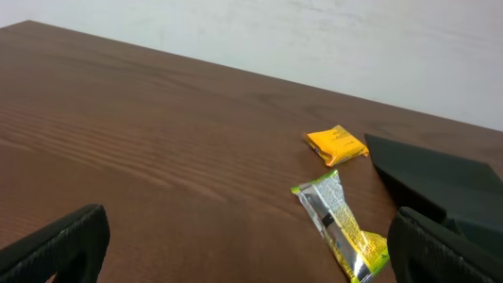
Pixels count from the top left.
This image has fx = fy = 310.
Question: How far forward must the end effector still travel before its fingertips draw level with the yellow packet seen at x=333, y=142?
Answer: 28.1 cm

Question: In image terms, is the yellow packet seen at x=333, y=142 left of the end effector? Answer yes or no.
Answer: no

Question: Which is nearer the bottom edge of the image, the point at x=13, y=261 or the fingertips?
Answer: the point at x=13, y=261

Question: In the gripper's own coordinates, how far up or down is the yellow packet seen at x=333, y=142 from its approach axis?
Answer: 14.4 cm down

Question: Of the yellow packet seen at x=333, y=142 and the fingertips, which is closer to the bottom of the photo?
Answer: the fingertips

